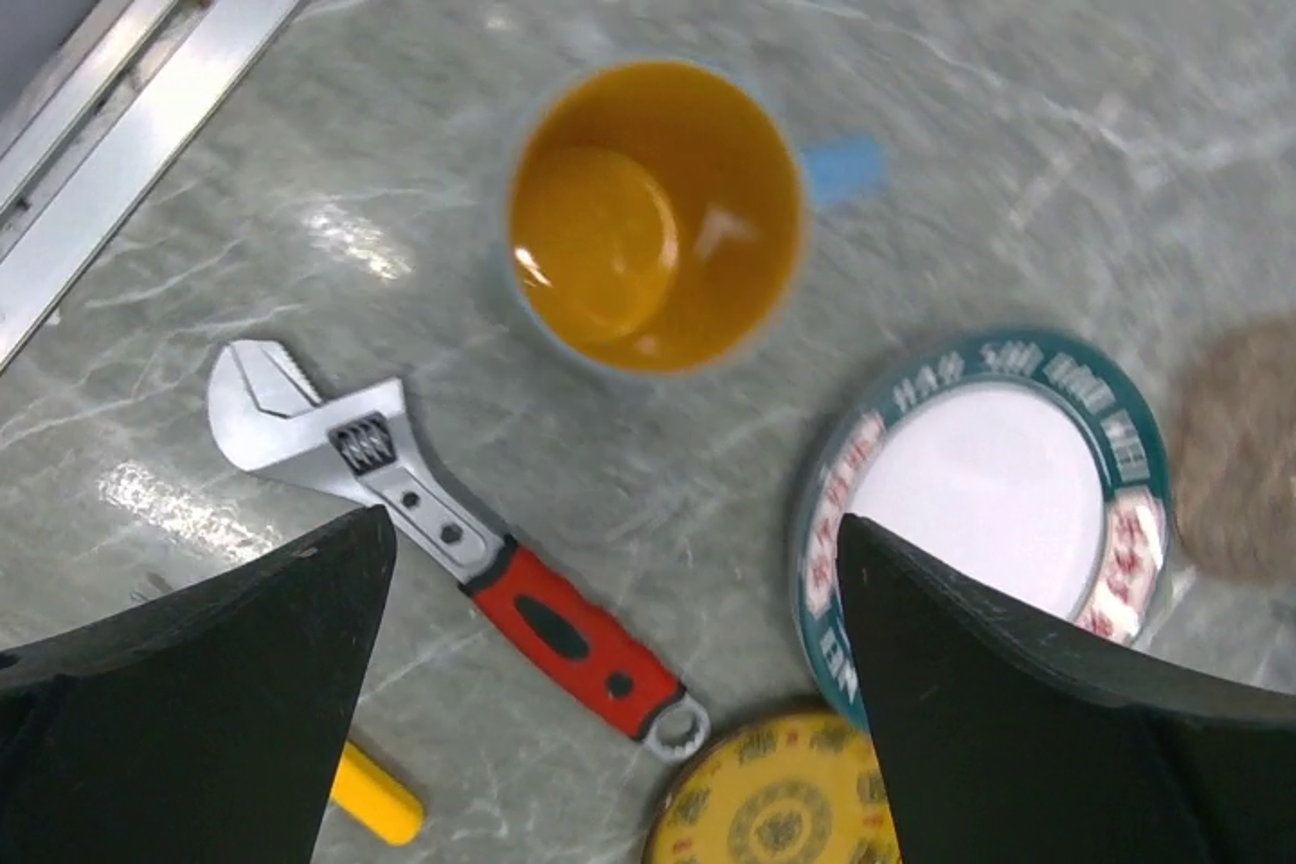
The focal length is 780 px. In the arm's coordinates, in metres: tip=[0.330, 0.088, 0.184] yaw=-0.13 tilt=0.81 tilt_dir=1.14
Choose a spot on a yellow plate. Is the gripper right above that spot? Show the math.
Yellow plate: pixel (776, 800)
Where the gripper would land: (501, 426)
Offset right in the image ≈ 0.130 m
Offset up in the image ≈ -0.185 m
Image right, in the arm's axes = (cos(yaw), sin(yaw)) = (cos(-0.13), sin(-0.13)) = (0.992, -0.130)
Image up, in the arm's axes = (-sin(yaw), cos(yaw)) = (0.130, 0.992)
Move = offset right × image right + offset up × image up = 0.130 × (0.992, -0.130) + (-0.185) × (0.130, 0.992) = (0.105, -0.200) m
Goal = tip + move = (0.330, 0.088) + (0.105, -0.200) = (0.435, -0.112) m
Distance to move = √(0.105² + (-0.200)²) = 0.226 m
Lined up (within 0.02 m)? 0.226 ≥ 0.02, so no
